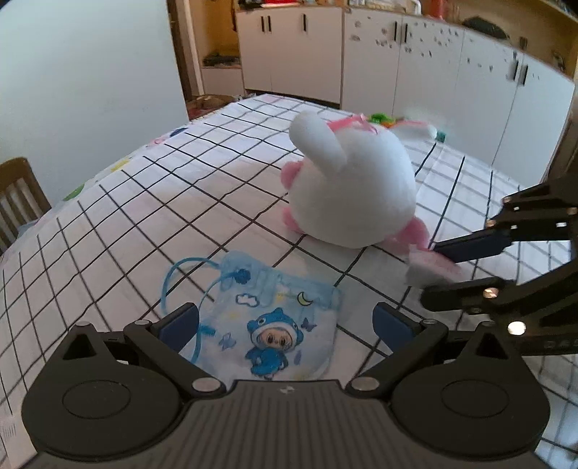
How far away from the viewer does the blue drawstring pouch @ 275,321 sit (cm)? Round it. ~16 cm
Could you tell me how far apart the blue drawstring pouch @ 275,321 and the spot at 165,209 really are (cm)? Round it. ~17 cm
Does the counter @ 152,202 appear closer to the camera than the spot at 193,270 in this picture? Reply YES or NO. NO
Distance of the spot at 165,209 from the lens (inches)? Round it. ~10 in
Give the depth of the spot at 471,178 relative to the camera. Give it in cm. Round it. ~27 cm
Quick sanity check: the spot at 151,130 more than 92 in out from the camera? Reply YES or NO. NO
